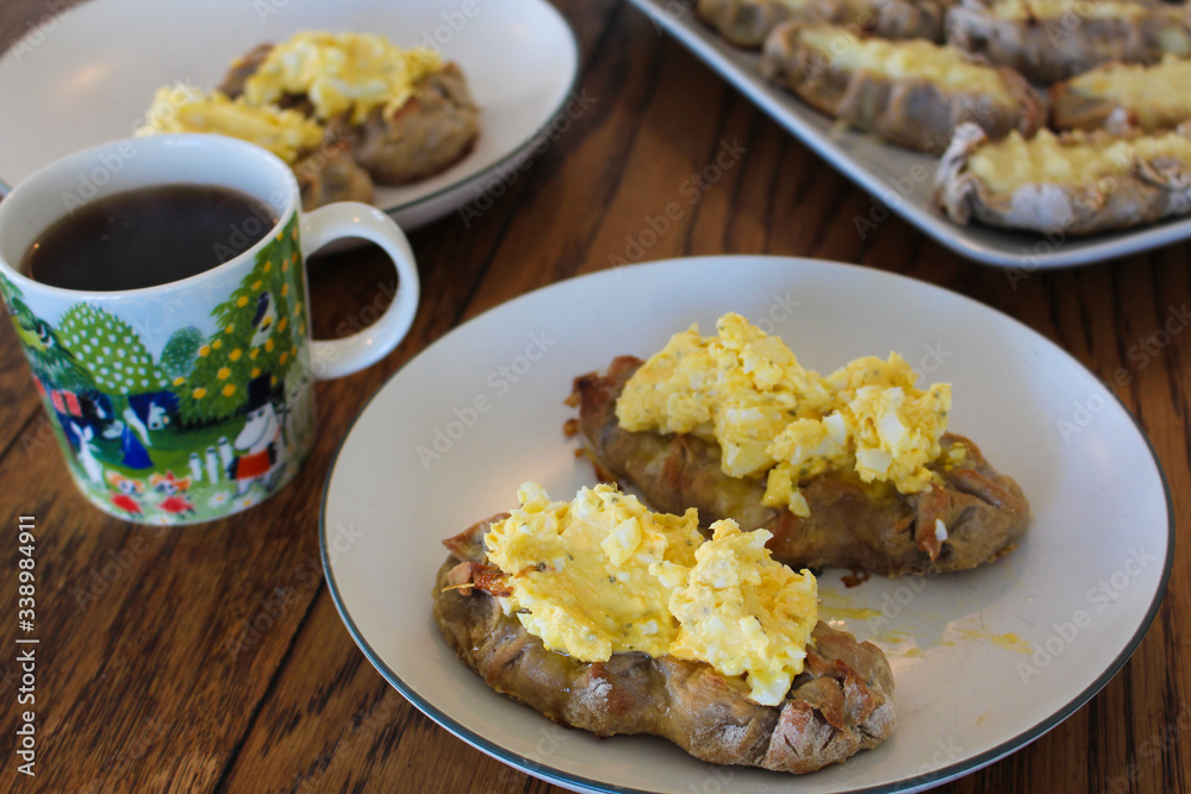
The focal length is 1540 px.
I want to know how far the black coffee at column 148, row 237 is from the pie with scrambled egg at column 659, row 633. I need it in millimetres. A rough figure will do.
~205 mm
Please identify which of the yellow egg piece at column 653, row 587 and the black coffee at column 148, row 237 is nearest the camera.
the yellow egg piece
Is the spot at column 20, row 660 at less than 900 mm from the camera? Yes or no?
yes
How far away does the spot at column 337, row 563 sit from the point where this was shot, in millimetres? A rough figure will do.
~434 mm
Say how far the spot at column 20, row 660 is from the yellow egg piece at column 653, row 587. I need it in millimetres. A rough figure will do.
~192 mm
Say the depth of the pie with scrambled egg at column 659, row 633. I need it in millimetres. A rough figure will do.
~403 mm
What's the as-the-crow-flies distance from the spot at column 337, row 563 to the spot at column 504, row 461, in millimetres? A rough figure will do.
~78 mm
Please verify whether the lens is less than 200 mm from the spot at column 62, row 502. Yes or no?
no
